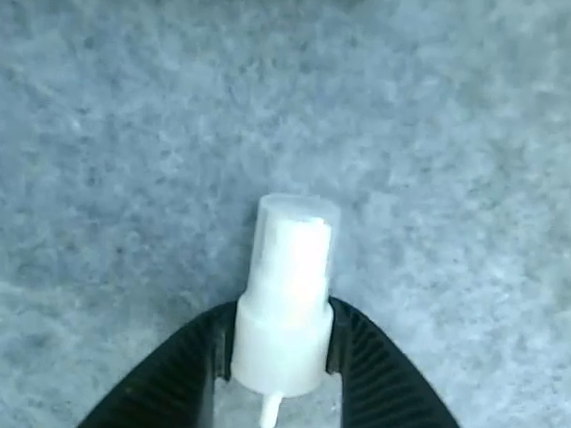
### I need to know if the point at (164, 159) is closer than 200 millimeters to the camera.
Yes.

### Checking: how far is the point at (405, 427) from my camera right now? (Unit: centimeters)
Approx. 8.3 centimeters.

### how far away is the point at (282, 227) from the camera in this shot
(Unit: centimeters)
Approx. 10.1 centimeters.

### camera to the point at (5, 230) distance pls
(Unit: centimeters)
Approx. 12.2 centimeters.

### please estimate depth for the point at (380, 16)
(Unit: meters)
Approx. 0.101 meters.

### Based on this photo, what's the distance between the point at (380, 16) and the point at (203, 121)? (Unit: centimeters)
Approx. 4.5 centimeters.

